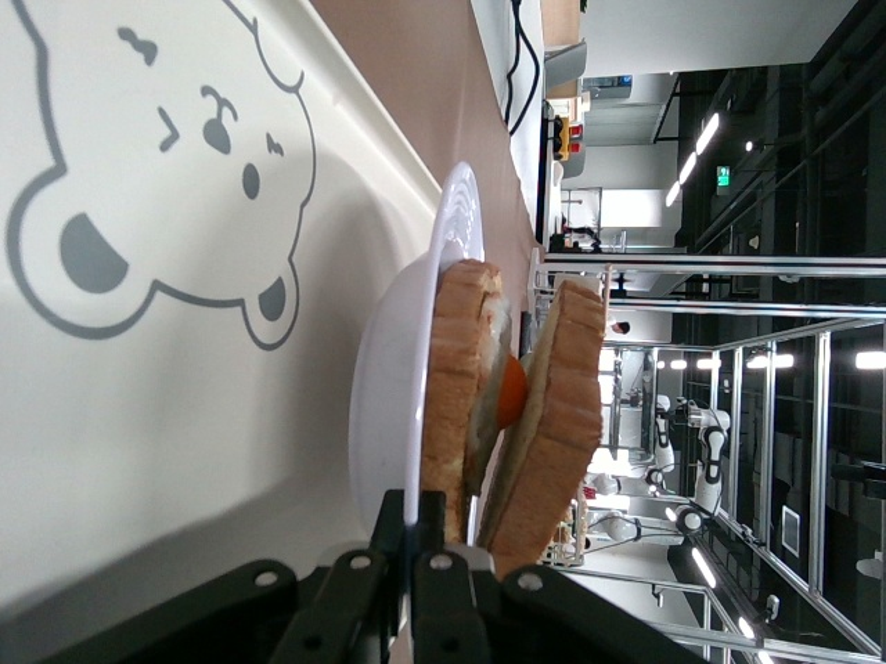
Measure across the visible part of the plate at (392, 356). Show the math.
Real size: about 12.4 cm
Opposite edges: (364, 524), (456, 166)
Size in pixels = sqrt((456 - 364)^2 + (524 - 166)^2) = 370 px
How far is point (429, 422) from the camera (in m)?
0.162
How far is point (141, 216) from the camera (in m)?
0.123
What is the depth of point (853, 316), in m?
1.811
